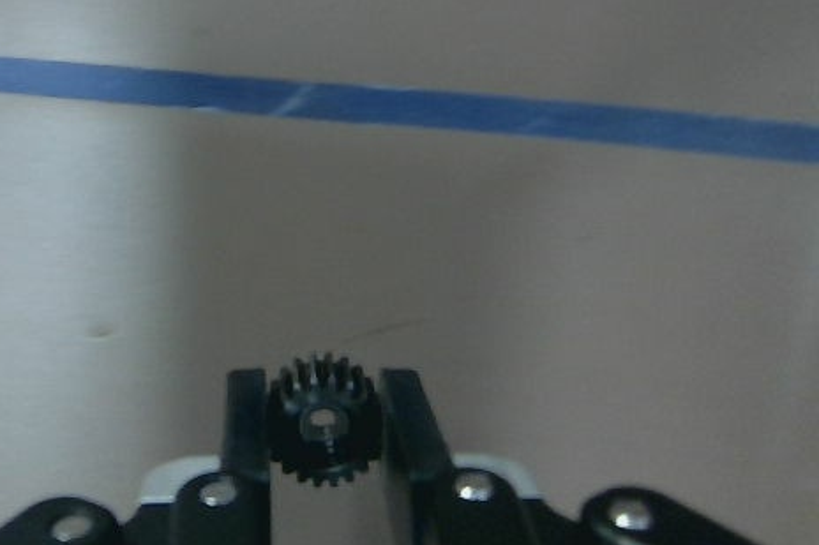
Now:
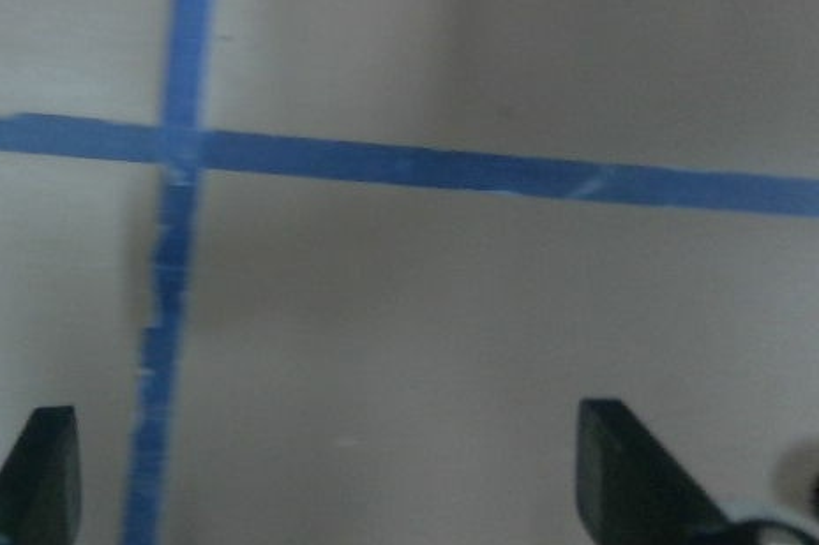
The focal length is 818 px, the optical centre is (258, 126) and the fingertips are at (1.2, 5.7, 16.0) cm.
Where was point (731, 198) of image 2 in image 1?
[434, 116]
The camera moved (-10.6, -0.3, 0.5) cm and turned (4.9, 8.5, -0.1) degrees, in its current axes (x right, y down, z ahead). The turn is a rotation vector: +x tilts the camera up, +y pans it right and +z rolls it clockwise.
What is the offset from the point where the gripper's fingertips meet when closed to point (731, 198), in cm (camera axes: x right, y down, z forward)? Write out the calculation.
Same point in image 1: (434, 116)
Lens distortion: small
With the camera's turn undone = (434, 116) rotated by (-4.9, -8.5, 0.1) degrees = (310, 186)
Disparity in x = 310 - 731 = -421 px
Pixels from centre = 310 - 258 = 52 px
Depth = (focal length * move right - pixels from centre * move ahead) / disparity = (818 * (-10.6) - 52 * 0.5) / (-421) = (-8670.8 - 26) / (-421) = -8696.8 / (-421) = 20.7 cm
Right of the camera = (x - centre x) * depth / focal length = (731 - 258) * 20.7 / 818 = 12.0 cm
Down from the camera = (y - centre y) * depth / focal length = (198 - 126) * 20.7 / 818 = 1.8 cm
Offset = (right, down, depth) - fingertips = (12.0, 1.8, 20.7) - (1.2, 5.7, 16.0) = (10.8, -3.9, 4.7) cm
Is that point where the fingertips would close? no
